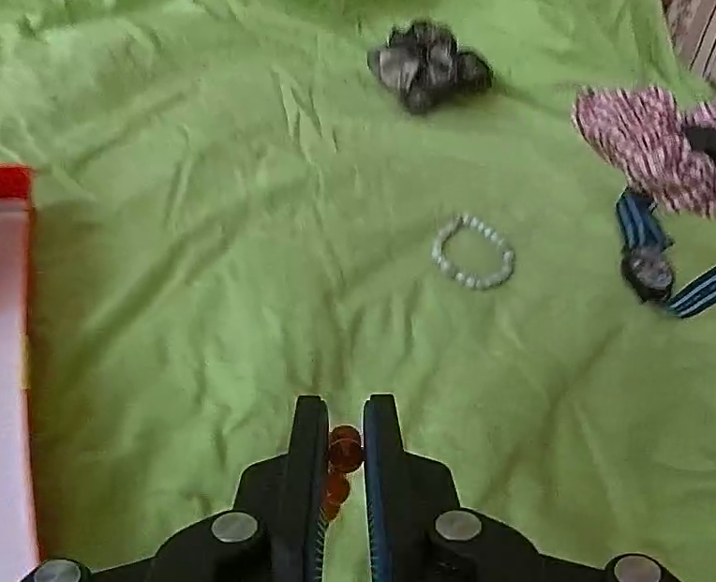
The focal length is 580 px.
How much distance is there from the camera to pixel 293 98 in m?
0.408

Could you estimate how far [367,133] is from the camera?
1.319 feet

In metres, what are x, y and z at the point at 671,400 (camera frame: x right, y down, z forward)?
(0.177, 0.063, 0.288)

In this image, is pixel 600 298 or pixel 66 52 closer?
pixel 600 298

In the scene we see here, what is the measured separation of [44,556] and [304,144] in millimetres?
291

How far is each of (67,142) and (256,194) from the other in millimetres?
129

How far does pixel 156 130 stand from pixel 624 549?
354 millimetres

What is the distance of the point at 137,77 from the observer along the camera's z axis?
382 mm

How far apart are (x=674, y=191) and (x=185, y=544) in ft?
0.817

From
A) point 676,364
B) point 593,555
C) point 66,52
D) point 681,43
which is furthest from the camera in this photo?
point 681,43

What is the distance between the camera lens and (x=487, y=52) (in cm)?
50.6

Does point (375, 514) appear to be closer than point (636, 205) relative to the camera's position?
Yes

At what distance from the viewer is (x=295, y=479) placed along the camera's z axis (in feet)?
0.310

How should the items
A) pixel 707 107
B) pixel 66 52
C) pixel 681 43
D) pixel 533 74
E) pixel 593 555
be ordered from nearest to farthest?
pixel 593 555 < pixel 707 107 < pixel 66 52 < pixel 533 74 < pixel 681 43

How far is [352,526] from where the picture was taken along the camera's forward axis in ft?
0.684

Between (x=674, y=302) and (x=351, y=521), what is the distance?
248mm

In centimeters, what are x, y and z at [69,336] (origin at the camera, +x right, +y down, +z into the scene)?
(-12.5, 2.1, 22.8)

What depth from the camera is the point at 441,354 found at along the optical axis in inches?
11.04

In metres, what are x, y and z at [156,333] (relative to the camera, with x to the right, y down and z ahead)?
(-0.088, 0.019, 0.241)

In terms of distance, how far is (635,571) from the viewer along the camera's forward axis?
0.067 m

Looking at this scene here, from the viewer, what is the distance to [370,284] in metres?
0.298

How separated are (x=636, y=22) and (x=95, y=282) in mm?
651

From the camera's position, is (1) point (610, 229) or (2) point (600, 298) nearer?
(2) point (600, 298)
